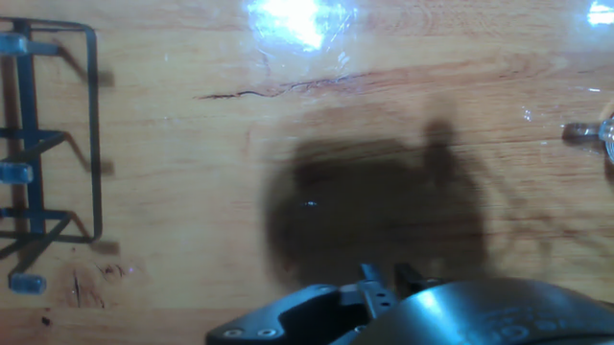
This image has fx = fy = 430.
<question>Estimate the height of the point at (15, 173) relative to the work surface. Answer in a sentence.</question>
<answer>Its height is 0.143 m.</answer>
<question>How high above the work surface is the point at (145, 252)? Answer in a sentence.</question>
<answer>It's 0.000 m up.</answer>
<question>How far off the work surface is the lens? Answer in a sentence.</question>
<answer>The camera is at 0.407 m.</answer>
